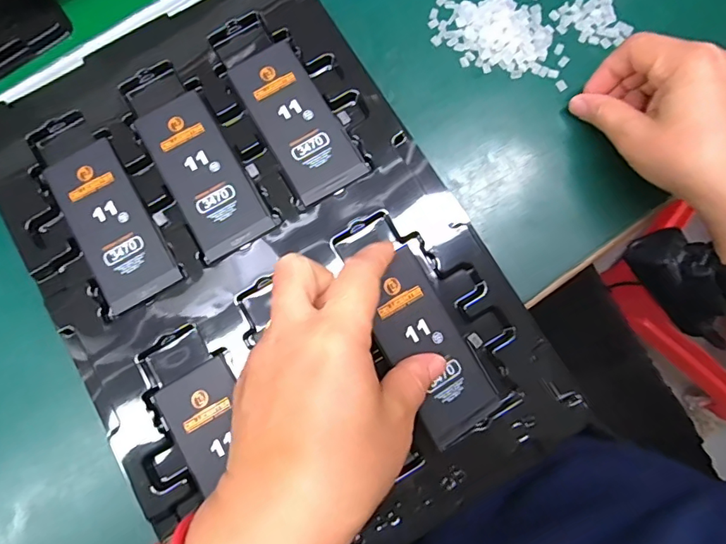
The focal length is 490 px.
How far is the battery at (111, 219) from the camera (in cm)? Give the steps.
Endpoints: (64, 131), (148, 299)
Real size ≈ 10.9 cm
Apparent size = sqrt((148 - 64)^2 + (299 - 131)^2) = 188 px
Distance = focal length * real size / apparent size = 490 * 10.9 / 188 = 28.4 cm
